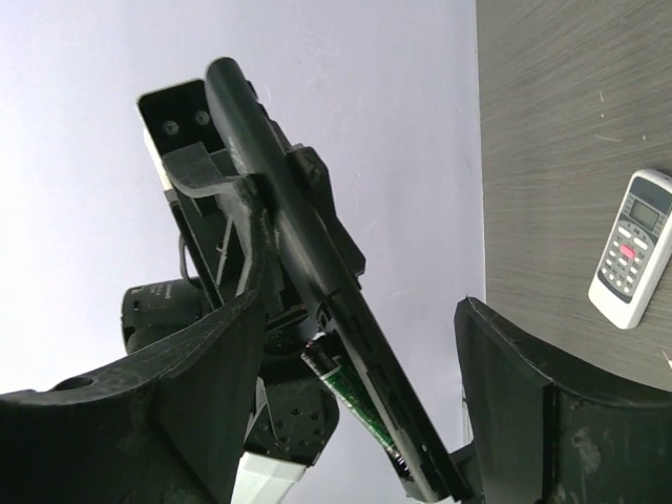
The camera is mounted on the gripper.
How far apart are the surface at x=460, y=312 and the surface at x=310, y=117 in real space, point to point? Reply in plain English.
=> About 59.2 centimeters apart.
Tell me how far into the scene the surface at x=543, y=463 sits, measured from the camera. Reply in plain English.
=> 7.3 centimeters or so.
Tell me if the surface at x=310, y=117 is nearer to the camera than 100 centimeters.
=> Yep
